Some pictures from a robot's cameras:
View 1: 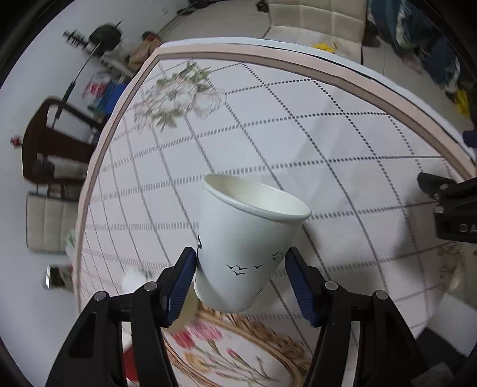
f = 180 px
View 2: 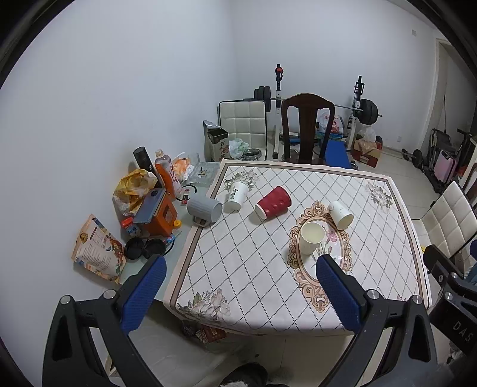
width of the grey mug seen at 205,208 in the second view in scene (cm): 12.2
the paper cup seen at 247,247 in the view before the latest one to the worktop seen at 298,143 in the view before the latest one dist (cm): 14.2
